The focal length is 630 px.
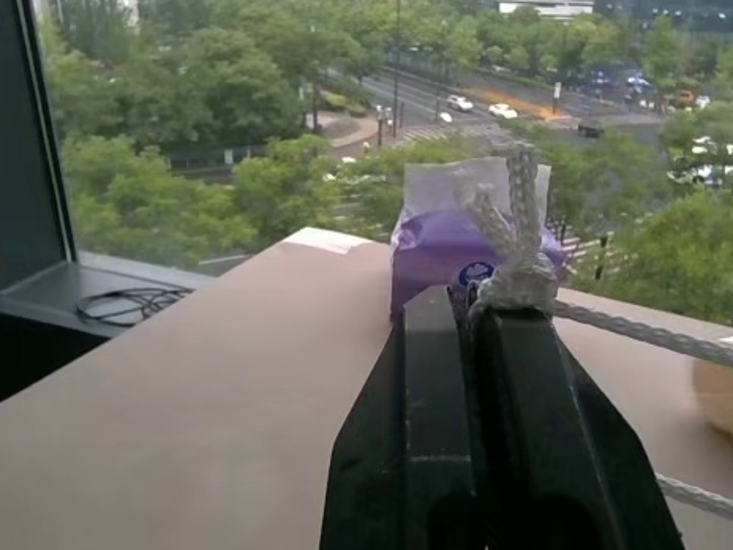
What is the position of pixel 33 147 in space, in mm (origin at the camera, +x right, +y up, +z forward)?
(-588, 226, 1122)

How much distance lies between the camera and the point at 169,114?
1.066m

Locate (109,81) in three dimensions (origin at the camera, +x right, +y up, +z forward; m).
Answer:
(-0.441, 0.334, 1.082)

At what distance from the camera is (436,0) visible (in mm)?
879

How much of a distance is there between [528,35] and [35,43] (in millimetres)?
828

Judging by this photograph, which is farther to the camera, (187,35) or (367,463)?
(187,35)

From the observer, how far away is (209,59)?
3.312ft

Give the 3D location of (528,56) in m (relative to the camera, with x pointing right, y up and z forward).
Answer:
(0.229, 0.310, 0.860)

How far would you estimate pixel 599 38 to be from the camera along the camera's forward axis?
2.702 ft

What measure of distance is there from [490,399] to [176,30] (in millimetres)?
1074

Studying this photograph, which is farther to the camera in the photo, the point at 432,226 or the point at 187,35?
the point at 187,35

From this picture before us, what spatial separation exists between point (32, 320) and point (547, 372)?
42.67 inches

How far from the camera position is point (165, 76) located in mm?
1044

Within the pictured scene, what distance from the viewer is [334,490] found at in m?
0.065

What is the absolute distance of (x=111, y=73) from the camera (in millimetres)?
1076

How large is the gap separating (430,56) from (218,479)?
70.0 centimetres

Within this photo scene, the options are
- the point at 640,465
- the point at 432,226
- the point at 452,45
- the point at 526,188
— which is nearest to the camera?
the point at 640,465

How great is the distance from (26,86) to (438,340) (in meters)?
1.216

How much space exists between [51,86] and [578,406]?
126.2cm

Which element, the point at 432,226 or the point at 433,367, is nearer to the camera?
the point at 433,367

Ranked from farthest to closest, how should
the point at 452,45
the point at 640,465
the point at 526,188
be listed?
1. the point at 452,45
2. the point at 526,188
3. the point at 640,465

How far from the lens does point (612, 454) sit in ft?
0.209

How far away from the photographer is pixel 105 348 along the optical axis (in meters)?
0.548
